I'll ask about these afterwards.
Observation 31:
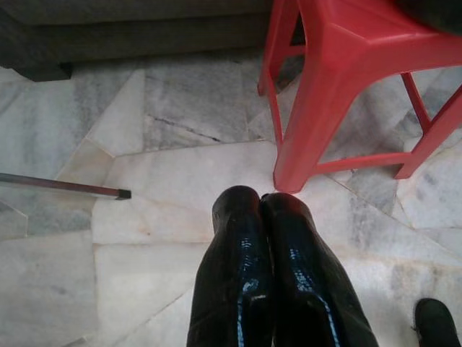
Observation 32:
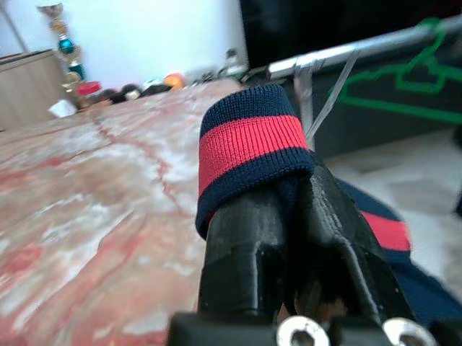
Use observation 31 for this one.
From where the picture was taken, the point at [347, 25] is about 324 mm away.
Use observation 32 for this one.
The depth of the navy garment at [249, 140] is 65 mm.
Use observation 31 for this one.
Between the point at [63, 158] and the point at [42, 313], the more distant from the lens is the point at [63, 158].
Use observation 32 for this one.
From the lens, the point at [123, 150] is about 535 mm away.
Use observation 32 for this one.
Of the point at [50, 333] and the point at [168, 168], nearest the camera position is the point at [50, 333].
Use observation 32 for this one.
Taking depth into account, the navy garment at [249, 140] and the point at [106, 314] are 234 mm apart.
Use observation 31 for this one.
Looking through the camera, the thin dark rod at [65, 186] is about 623 mm away.
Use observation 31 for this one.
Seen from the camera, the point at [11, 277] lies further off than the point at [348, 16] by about 375 mm.
